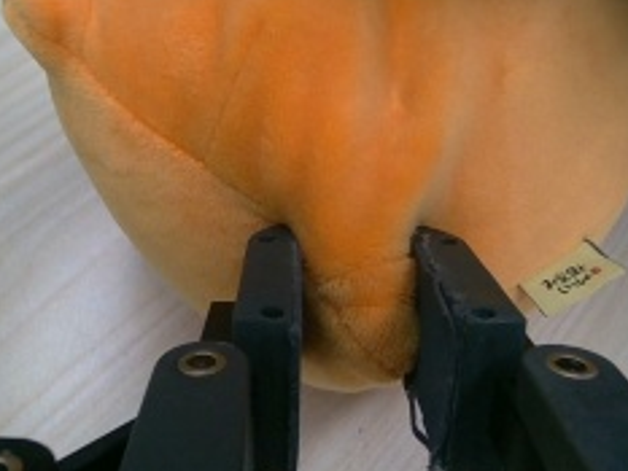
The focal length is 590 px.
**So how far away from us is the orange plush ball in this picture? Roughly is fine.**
0.10 m

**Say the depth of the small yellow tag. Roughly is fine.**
0.12 m

